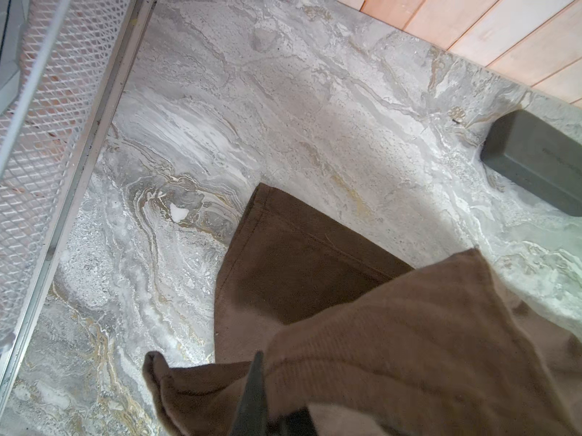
the spot at <110, 279> camera depth (m) ... 0.25
the spot at <258, 160> camera depth (m) ... 0.29
the spot at <231, 117> camera depth (m) ... 0.29
the spot at <331, 273> camera depth (m) ... 0.29
the spot at <414, 121> camera depth (m) ... 0.33
the spot at <318, 141> camera depth (m) ... 0.31
the spot at <211, 352> z distance from camera (m) ... 0.26
